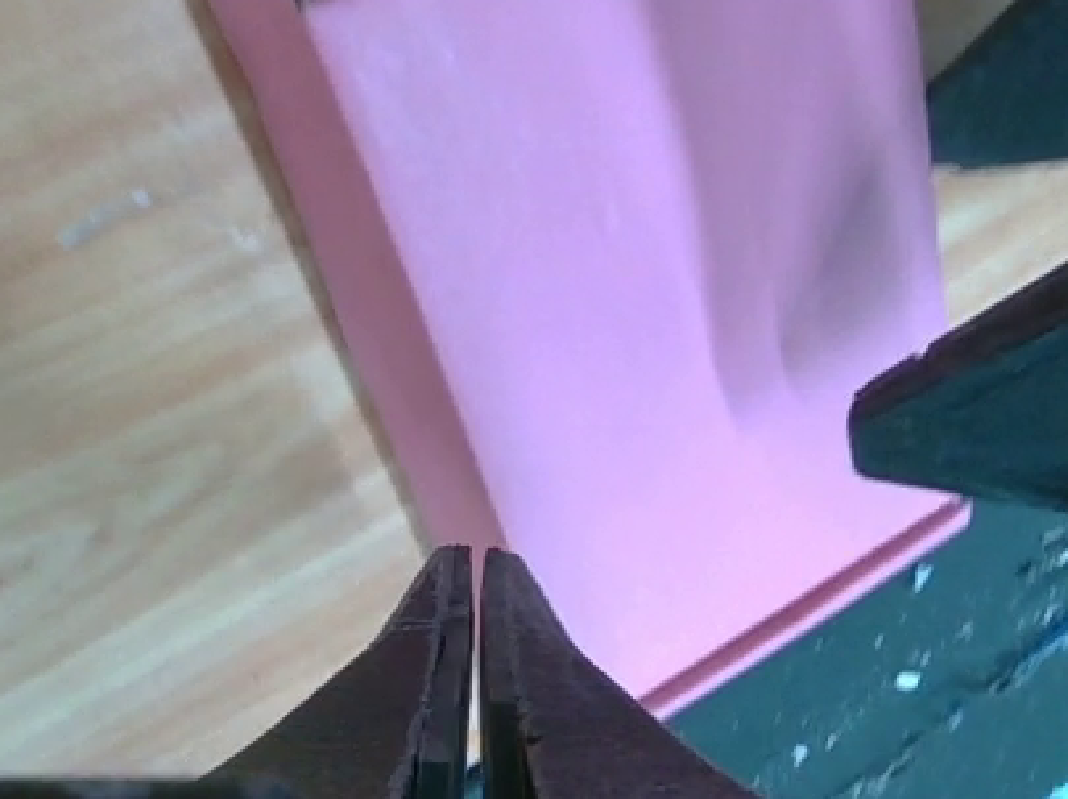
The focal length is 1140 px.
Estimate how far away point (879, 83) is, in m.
0.156
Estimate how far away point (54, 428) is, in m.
0.150
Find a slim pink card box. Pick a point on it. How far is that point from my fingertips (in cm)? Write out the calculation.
Where the fingertips would meet: at (473, 569), depth ≈ 14.9 cm
Slim pink card box: at (576, 43), depth ≈ 13.4 cm
Forward = object depth - fingertip depth = 13.4 - 14.9 = -1.5 cm
Right of the fingertips ≈ 1.2 cm
Down from the fingertips ≈ -6.4 cm
Straight-line distance = sqrt(forward^2 + right^2 + down^2) = sqrt((-1.5)^2 + 1.2^2 + (-6.4)^2) = 6.7 cm
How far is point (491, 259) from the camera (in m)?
0.140
